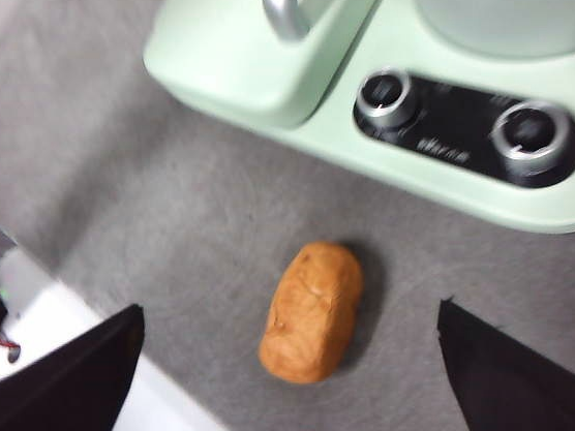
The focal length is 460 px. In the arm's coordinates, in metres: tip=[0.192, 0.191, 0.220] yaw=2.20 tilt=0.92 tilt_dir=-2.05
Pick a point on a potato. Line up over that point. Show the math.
Potato: at (312, 312)
Where the gripper would land: (456, 375)
Offset right in the picture: about -0.070 m
Offset up in the picture: about 0.035 m
Picture right, in the arm's axes = (cos(yaw), sin(yaw)) = (cos(2.20), sin(2.20)) = (-0.589, 0.808)
Picture up, in the arm's axes = (-sin(yaw), cos(yaw)) = (-0.808, -0.589)
Move = offset right * picture right + offset up * picture up = -0.070 * (-0.589, 0.808) + 0.035 * (-0.808, -0.589) = (0.013, -0.077) m
New position = tip + move = (0.192, 0.191) + (0.013, -0.077) = (0.205, 0.114) m
Distance to move = sqrt(0.013^2 + (-0.077)^2) = 0.078 m
Lined up before moving (within 0.02 m)? 0.078 >= 0.02, so no
